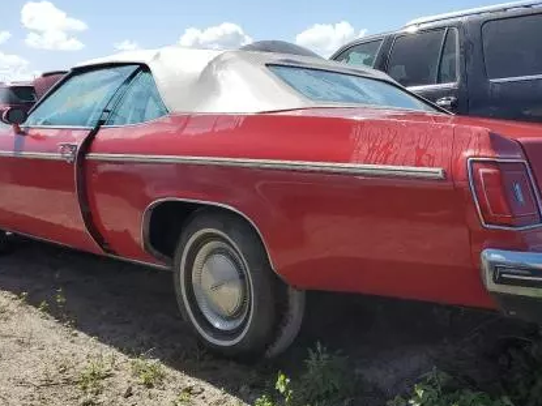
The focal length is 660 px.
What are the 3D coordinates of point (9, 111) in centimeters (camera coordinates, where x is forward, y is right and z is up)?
(487, -185, 65)

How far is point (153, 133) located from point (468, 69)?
3.29 metres

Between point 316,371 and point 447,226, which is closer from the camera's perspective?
point 447,226

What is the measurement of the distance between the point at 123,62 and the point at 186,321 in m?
1.58

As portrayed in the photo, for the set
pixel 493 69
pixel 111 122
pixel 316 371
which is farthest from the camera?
pixel 493 69

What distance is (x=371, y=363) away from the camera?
114 inches

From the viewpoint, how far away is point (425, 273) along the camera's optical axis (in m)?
2.28

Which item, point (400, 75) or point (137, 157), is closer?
point (137, 157)

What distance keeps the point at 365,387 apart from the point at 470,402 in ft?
1.77

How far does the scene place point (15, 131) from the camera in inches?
178

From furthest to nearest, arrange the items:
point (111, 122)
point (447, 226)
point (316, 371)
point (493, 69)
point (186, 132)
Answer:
point (493, 69)
point (111, 122)
point (186, 132)
point (316, 371)
point (447, 226)

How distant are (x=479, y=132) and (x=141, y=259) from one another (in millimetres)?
1955

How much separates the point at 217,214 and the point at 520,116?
3175 millimetres

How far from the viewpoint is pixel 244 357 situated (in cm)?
302

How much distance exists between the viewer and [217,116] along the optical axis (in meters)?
3.07

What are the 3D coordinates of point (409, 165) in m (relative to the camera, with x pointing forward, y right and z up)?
(2.29, 0.49, 0.13)

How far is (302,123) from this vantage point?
2.70m

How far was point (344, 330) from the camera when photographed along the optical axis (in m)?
3.26

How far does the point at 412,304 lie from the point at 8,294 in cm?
261

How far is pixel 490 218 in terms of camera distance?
6.94 ft

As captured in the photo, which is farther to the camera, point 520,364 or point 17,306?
point 17,306

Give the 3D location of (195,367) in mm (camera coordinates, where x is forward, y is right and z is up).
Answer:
(3109, -351, -767)

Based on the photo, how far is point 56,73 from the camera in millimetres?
14426
